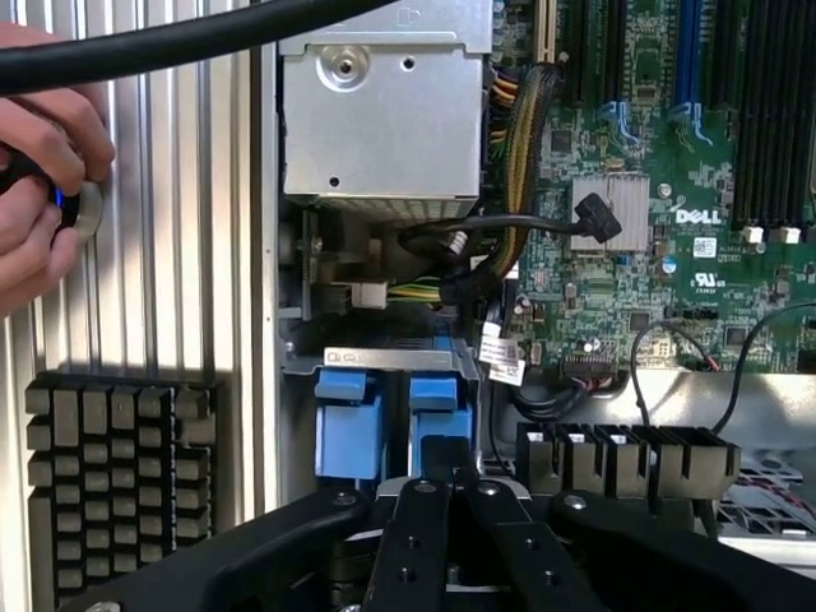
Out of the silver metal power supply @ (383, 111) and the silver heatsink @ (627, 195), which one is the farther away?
silver heatsink
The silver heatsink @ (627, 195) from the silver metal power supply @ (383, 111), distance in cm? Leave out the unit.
19.0
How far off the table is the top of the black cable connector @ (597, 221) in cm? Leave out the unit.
8.7
